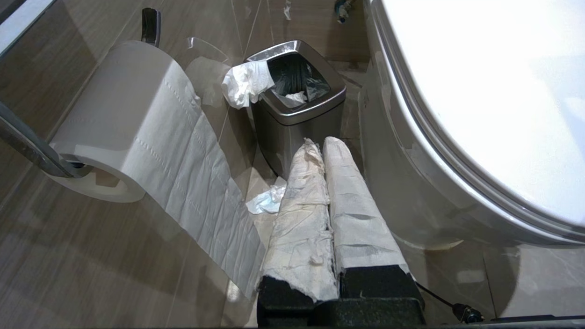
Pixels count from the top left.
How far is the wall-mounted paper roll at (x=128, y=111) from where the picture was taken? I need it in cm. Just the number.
19
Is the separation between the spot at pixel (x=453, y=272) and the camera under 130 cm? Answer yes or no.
yes
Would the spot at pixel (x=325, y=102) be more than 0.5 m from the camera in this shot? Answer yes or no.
yes
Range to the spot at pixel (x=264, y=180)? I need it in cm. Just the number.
91
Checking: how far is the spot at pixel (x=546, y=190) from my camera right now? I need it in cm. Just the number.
36
